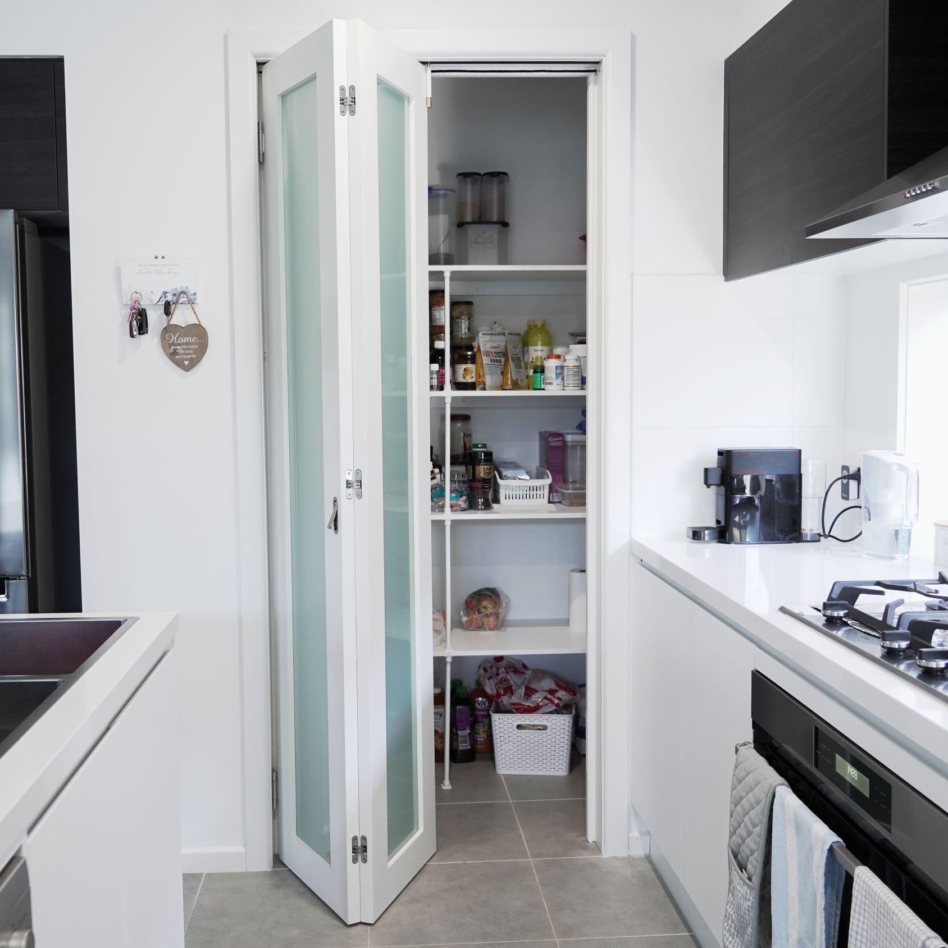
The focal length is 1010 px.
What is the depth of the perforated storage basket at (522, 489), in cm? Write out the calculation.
Edges: (495, 479), (550, 479)
Physical size: about 18.7 cm
Size in the image = 550 - 495 = 55 px
Distance from the camera = focal length * physical size / size in the image = 1010 * 18.7 / 55 = 343.4 cm
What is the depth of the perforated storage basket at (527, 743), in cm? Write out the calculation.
Edges: (493, 743), (571, 743)
Physical size: about 27.0 cm
Size in the image = 571 - 493 = 78 px
Distance from the camera = focal length * physical size / size in the image = 1010 * 27.0 / 78 = 349.6 cm
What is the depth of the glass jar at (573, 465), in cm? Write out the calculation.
Edges: (575, 433), (573, 506)
Physical size: about 25.9 cm
Size in the image = sqrt((575 - 573)^2 + (506 - 433)^2) = 73 px
Distance from the camera = focal length * physical size / size in the image = 1010 * 25.9 / 73 = 358.3 cm
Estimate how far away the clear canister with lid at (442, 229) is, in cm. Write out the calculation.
Edges: (441, 186), (441, 264)
Physical size: about 26.5 cm
Size in the image = 264 - 186 = 78 px
Distance from the camera = focal length * physical size / size in the image = 1010 * 26.5 / 78 = 343.1 cm
